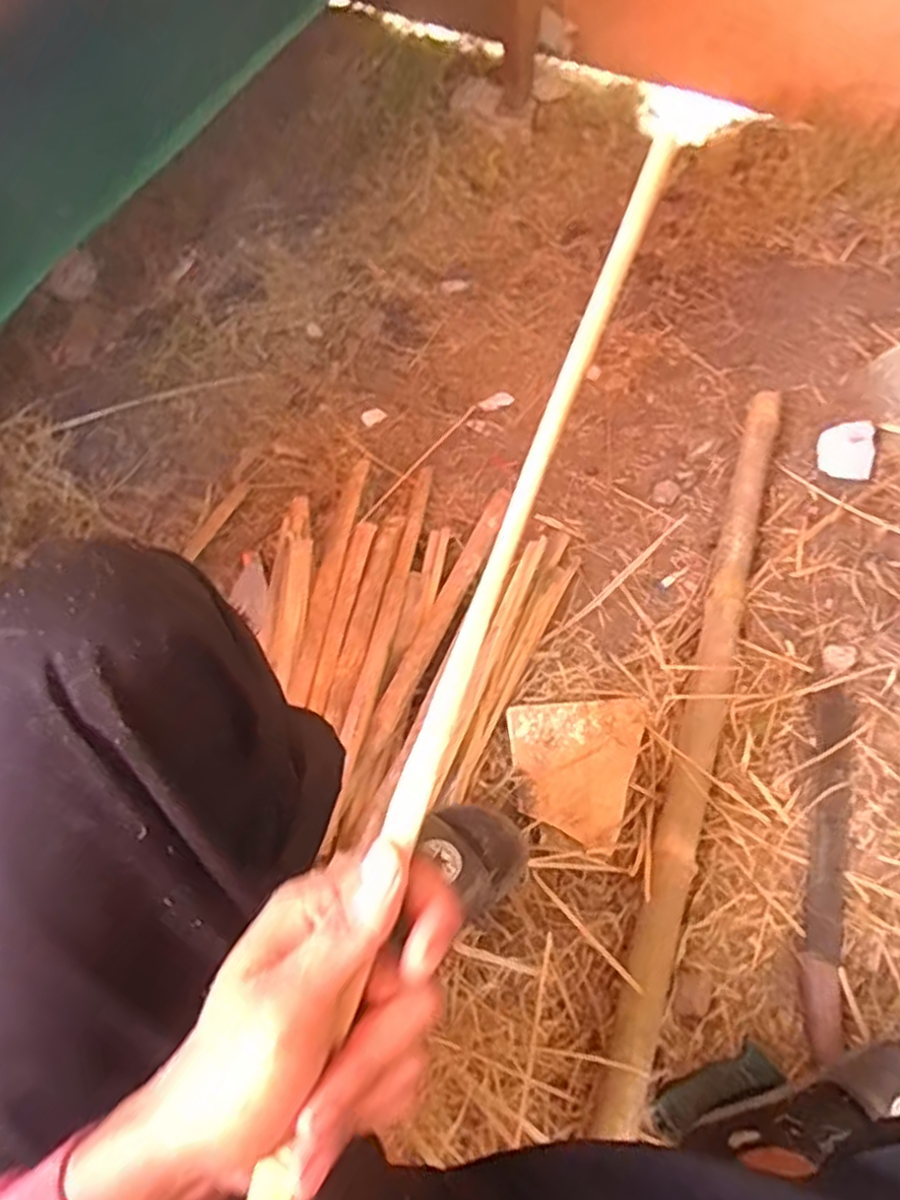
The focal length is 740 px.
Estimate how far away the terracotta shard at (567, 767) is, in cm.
76.7
